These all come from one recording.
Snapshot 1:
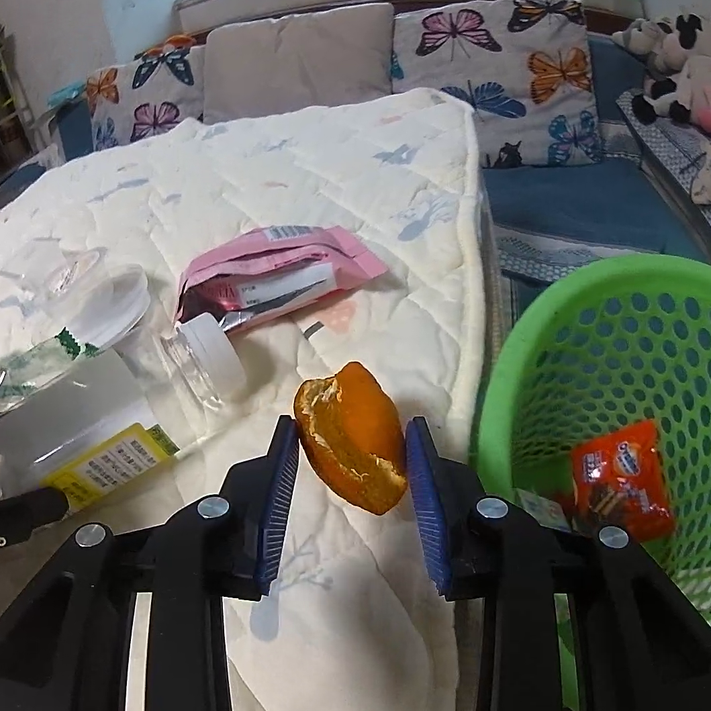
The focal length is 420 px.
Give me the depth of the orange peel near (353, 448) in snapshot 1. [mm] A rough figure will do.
Approx. 122 mm.
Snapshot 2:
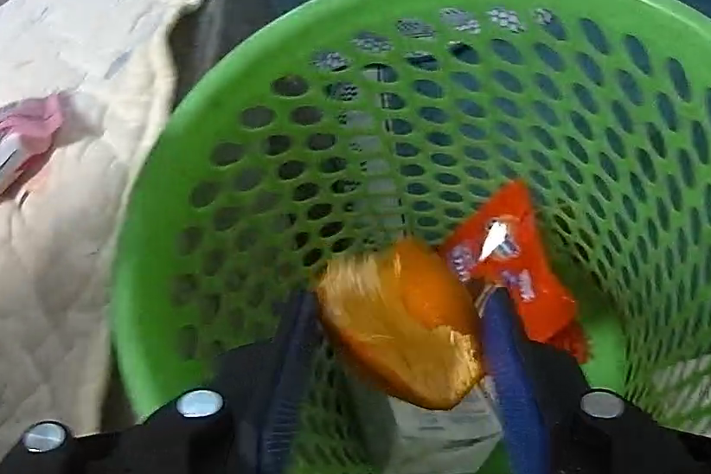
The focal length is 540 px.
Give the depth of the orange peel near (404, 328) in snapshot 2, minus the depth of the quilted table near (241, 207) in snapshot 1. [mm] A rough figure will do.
-210 mm.
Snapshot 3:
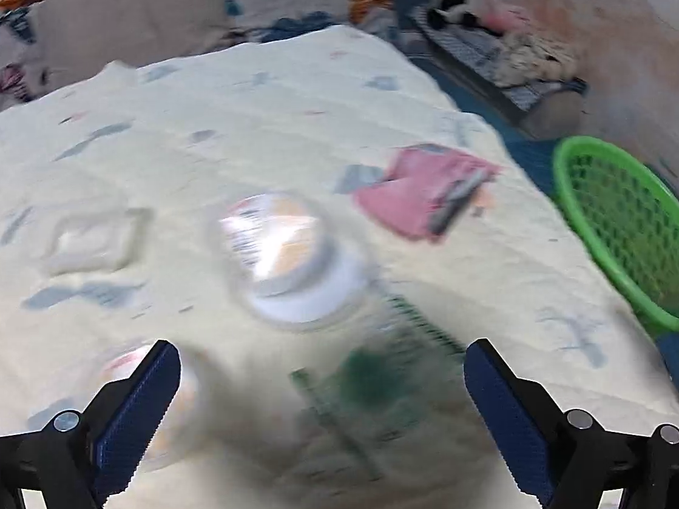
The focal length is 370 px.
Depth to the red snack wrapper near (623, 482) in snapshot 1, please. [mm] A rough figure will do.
Approx. 275 mm.
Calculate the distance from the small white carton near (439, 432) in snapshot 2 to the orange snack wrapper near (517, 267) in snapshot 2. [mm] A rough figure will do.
Approx. 115 mm.
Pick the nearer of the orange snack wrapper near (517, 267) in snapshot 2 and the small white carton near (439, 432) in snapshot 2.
The small white carton.
